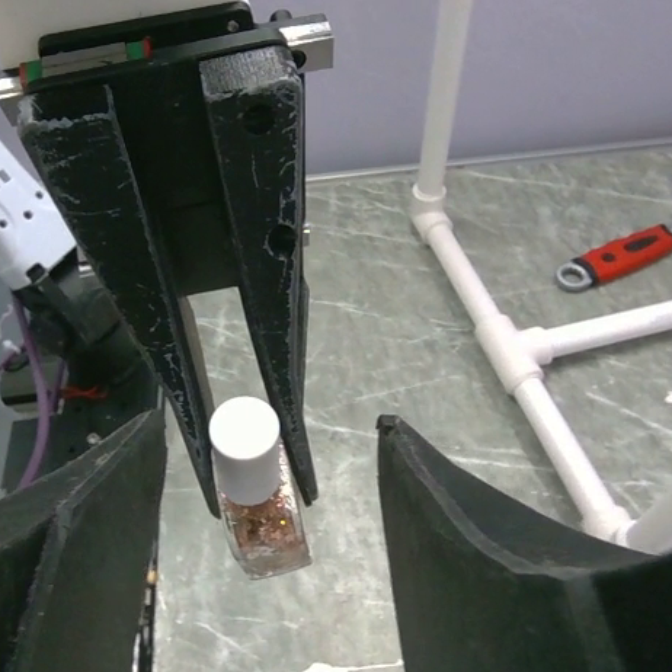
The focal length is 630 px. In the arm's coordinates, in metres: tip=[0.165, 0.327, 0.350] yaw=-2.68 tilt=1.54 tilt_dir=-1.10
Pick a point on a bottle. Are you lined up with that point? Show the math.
Bottle: at (261, 508)
Spot straight below the gripper: (267, 425)
Error right in the image ≈ -0.004 m
Error up in the image ≈ -0.008 m
Image right, in the arm's axes = (cos(yaw), sin(yaw)) = (cos(-2.68), sin(-2.68)) = (-0.895, -0.445)
Image up, in the arm's axes = (-sin(yaw), cos(yaw)) = (0.445, -0.895)
Move = error right · image right + error up · image up = -0.004 · (-0.895, -0.445) + (-0.008) · (0.445, -0.895) = (0.000, 0.009) m
Target = tip + move = (0.165, 0.327) + (0.000, 0.009) = (0.165, 0.336) m
Distance to move = √(0.000² + 0.009²) = 0.009 m
Lined up (within 0.02 m)? 0.009 < 0.02, so yes
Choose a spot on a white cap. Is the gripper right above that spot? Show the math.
White cap: at (243, 428)
Spot straight below the gripper: (267, 425)
Error right in the image ≈ -0.004 m
Error up in the image ≈ -0.006 m
Image right, in the arm's axes = (cos(yaw), sin(yaw)) = (cos(-2.68), sin(-2.68)) = (-0.895, -0.445)
Image up, in the arm's axes = (-sin(yaw), cos(yaw)) = (0.445, -0.895)
Move = error right · image right + error up · image up = -0.004 · (-0.895, -0.445) + (-0.006) · (0.445, -0.895) = (0.001, 0.007) m
Target = tip + move = (0.165, 0.327) + (0.001, 0.007) = (0.166, 0.334) m
Distance to move = √(0.001² + 0.007²) = 0.007 m
Lined up (within 0.02 m)? 0.007 < 0.02, so yes
